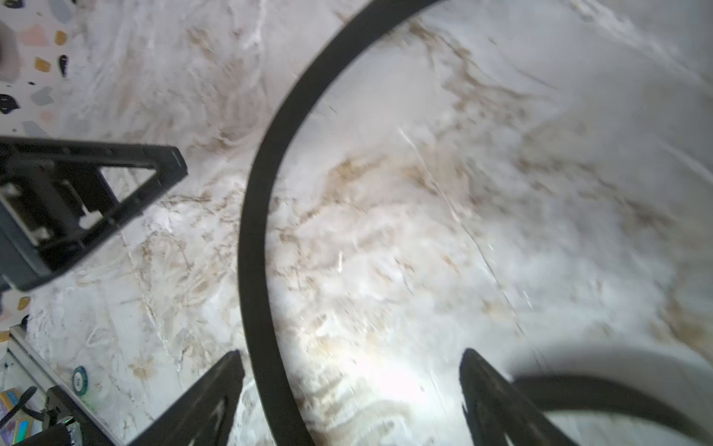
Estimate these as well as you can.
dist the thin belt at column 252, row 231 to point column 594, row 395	27.7 cm.
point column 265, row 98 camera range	26.7 cm.
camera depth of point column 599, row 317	15.3 cm.
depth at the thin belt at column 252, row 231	25.0 cm.
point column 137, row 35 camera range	37.3 cm.
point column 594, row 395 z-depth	14.6 cm.
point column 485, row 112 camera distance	18.3 cm.
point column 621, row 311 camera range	14.9 cm.
